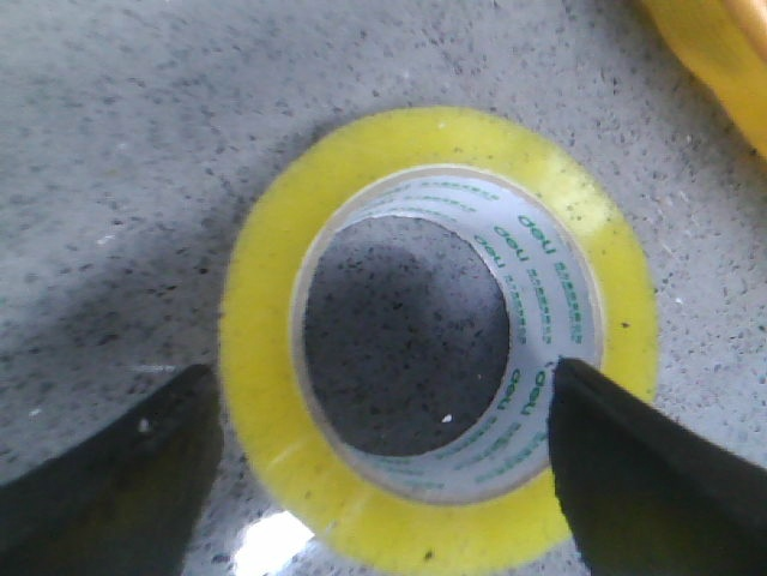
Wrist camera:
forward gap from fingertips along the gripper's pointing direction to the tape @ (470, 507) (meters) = 0.013
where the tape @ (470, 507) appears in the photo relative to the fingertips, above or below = below
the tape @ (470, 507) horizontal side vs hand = right
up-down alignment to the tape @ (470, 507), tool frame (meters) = down: 0.030
